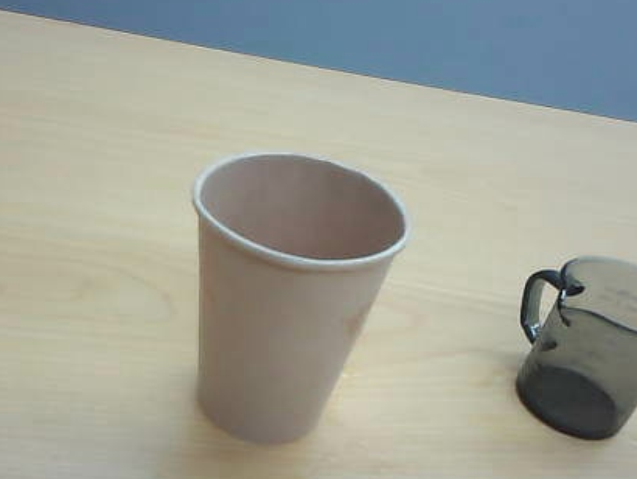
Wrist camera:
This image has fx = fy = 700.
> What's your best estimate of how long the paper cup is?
Approx. 10.6 centimeters.
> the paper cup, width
Approx. 5.9 centimeters.
